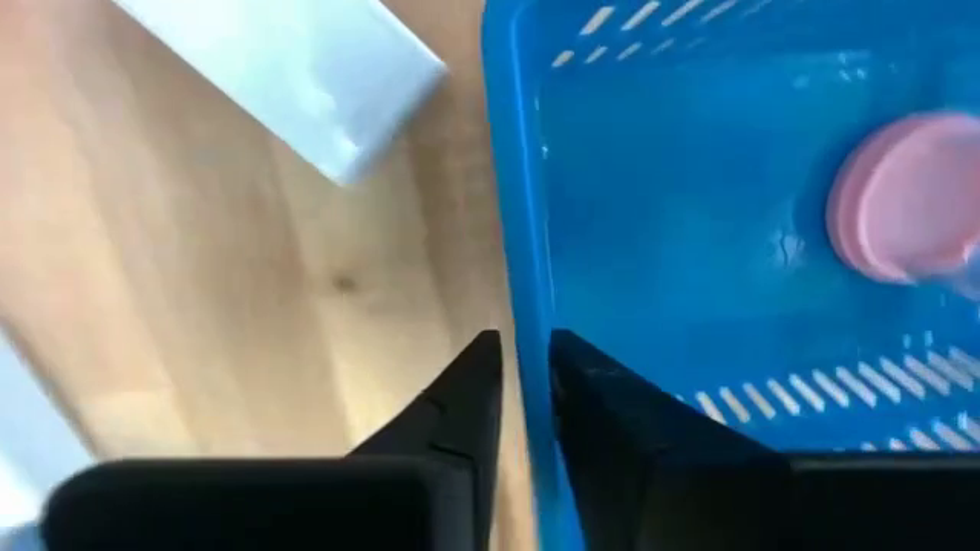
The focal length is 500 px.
Input: If the image were spun half a turn in its own plane, would the white block seen at (291, 61) lie to the left or right of the pink disc seen at (904, 199)?
Output: right
Input: Trimming the image from the bottom edge upward, which of the pink disc seen at (904, 199) or the white block seen at (291, 61) stays visible longer?
Output: the white block
Input: If the arm slides the pink disc seen at (904, 199) to the right in the image, does that move it toward or away from the white block seen at (291, 61)?
Output: away from
